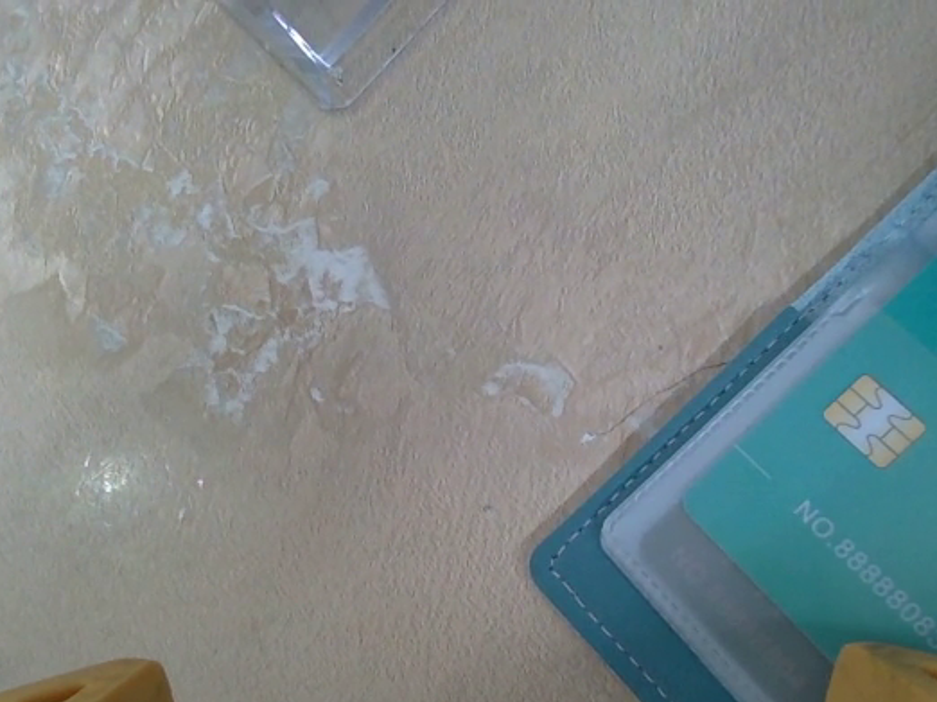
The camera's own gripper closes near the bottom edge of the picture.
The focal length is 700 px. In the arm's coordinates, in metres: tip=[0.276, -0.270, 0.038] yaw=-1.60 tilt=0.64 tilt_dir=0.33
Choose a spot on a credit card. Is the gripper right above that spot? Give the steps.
Credit card: pixel (891, 483)
Going straight down, the gripper lands at: (528, 653)
Gap right in the picture ~ 0.053 m
Gap up in the picture ~ 0.028 m
Picture right, in the arm's axes = (cos(yaw), sin(yaw)) = (cos(-1.60), sin(-1.60)) = (-0.029, -1.000)
Picture up, in the arm's axes = (-sin(yaw), cos(yaw)) = (1.000, -0.029)
Move = gap right * picture right + gap up * picture up = 0.053 * (-0.029, -1.000) + 0.028 * (1.000, -0.029) = (0.026, -0.054) m
New position = tip + move = (0.276, -0.270) + (0.026, -0.054) = (0.302, -0.324) m
Distance to move = sqrt(0.026**2 + (-0.054)**2) = 0.060 m
Lined up (within 0.02 m)? 0.060 >= 0.02, so no
